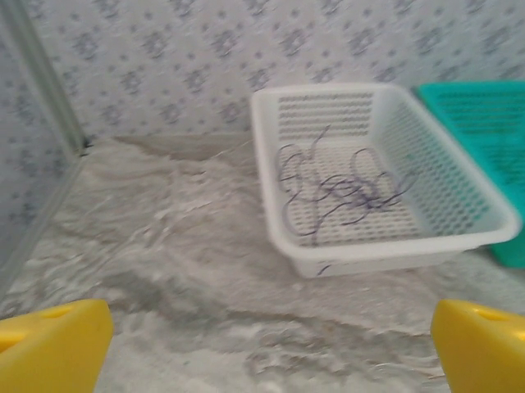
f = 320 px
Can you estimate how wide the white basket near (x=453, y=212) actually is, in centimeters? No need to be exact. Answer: around 27cm
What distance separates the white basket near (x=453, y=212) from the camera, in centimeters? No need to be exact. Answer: around 41cm
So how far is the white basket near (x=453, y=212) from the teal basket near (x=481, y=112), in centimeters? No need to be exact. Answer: around 29cm
